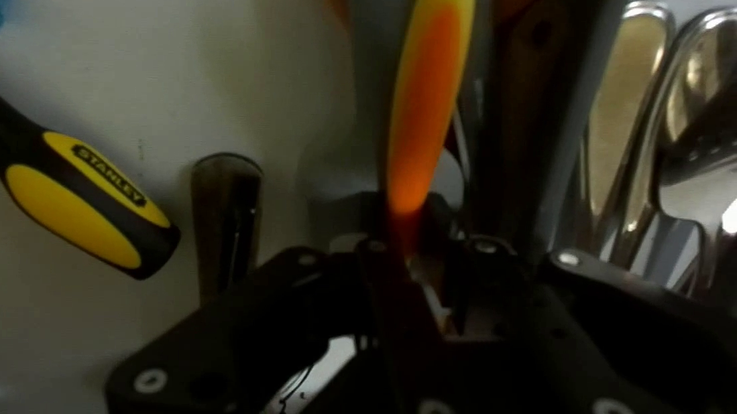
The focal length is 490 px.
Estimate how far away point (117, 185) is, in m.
0.162
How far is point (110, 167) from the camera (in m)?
0.167
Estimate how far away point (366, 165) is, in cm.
14.9
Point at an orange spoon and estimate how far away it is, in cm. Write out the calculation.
Location: (432, 65)
Edge pixels: (394, 87), (456, 100)
Size in the image = √((456 - 394)² + (100 - 87)²) = 63 px
True size ≈ 1.5 cm
Depth = focal length · true size / size in the image = 490 · 1.5 / 63 = 11.7 cm
